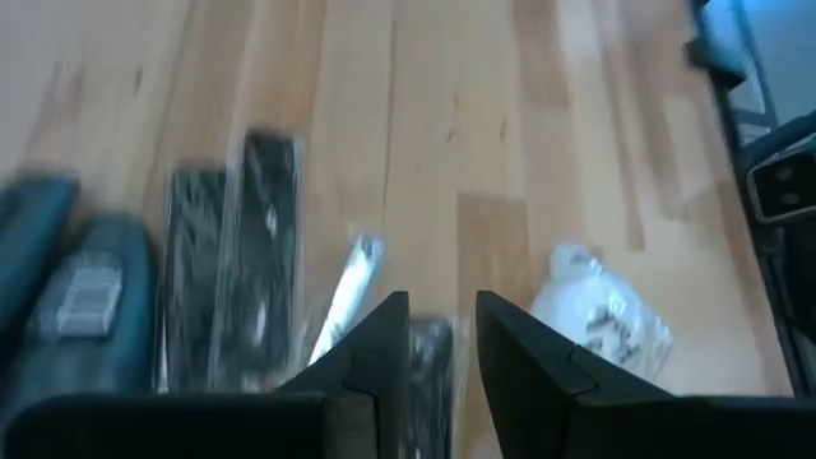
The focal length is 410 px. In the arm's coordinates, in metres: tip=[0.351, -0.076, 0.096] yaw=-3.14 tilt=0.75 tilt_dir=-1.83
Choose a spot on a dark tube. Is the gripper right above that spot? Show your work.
Dark tube: at (431, 375)
Spot straight below the gripper: (380, 347)
Gap right in the image ≈ 0.026 m
Gap up in the image ≈ -0.013 m
Image right, in the arm's axes = (cos(yaw), sin(yaw)) = (cos(-3.14), sin(-3.14)) = (-1.000, -0.002)
Image up, in the arm's axes = (-sin(yaw), cos(yaw)) = (0.002, -1.000)
Move = gap right × image right + gap up × image up = 0.026 × (-1.000, -0.002) + (-0.013) × (0.002, -1.000) = (-0.026, 0.013) m
Target = tip + move = (0.351, -0.076) + (-0.026, 0.013) = (0.325, -0.063) m
Distance to move = √((-0.026)² + 0.013²) = 0.029 m
Lined up (within 0.02 m)? 0.029 ≥ 0.02, so no
